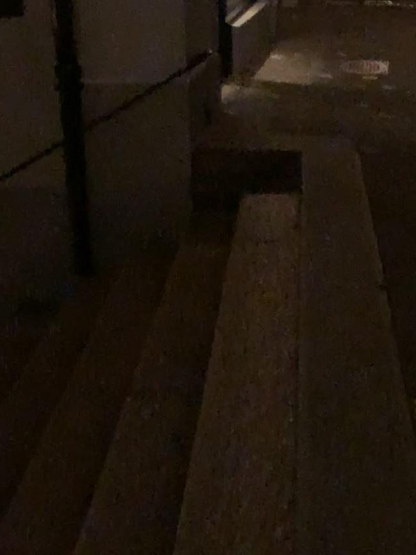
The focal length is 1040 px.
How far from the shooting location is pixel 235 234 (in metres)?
4.91

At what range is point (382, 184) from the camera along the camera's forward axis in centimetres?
465

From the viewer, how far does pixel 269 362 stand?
340cm

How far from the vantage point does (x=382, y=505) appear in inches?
92.2

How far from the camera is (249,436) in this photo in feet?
9.85

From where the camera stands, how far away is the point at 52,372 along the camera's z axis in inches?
175

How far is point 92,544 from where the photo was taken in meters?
2.90

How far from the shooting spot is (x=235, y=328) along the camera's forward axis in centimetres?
381

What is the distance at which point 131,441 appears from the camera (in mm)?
3301
